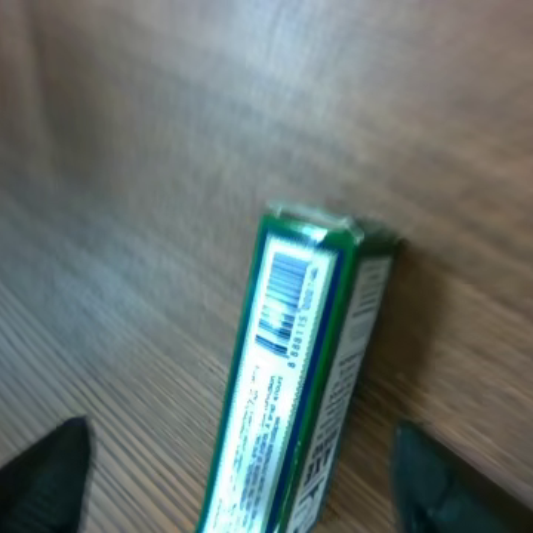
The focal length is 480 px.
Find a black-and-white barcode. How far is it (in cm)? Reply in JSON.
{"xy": [290, 267], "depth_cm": 10.9}
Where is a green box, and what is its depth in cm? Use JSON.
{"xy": [323, 258], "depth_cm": 10.5}
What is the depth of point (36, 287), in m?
0.213
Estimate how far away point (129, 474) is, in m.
0.193
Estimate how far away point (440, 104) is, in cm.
12.1
